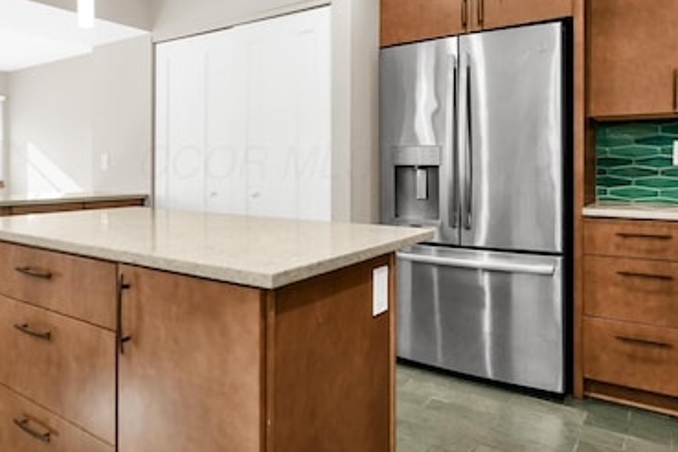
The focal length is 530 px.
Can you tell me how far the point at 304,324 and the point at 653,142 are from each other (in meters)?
2.73

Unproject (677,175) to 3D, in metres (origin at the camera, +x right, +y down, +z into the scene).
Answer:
(1.78, -0.30, 3.18)

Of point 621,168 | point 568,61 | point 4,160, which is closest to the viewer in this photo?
point 568,61

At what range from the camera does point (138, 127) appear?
408 cm

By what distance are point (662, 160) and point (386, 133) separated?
147 cm

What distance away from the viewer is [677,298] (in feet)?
9.00

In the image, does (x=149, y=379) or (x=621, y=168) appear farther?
(x=621, y=168)

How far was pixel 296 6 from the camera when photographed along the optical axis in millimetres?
3201

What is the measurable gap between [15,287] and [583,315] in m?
2.57

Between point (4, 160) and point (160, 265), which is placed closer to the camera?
point (160, 265)

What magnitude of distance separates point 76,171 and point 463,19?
17.0 ft

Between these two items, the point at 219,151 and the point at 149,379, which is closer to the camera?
the point at 149,379

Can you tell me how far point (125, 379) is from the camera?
53.8 inches

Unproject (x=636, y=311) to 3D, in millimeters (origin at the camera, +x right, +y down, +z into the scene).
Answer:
(1359, 374, 2825)

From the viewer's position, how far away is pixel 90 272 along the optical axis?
140 cm

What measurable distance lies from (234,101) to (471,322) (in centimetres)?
200

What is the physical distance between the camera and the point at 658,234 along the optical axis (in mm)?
2730

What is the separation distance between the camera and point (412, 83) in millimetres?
3110

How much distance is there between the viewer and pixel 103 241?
1.39 meters

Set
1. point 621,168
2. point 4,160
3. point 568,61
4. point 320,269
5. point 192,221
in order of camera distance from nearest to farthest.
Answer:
point 320,269 → point 192,221 → point 568,61 → point 621,168 → point 4,160

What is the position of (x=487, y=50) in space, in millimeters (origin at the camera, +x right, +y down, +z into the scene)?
(764, -933, 2872)

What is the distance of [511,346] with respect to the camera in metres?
2.96

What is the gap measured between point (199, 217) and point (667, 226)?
2.11 metres
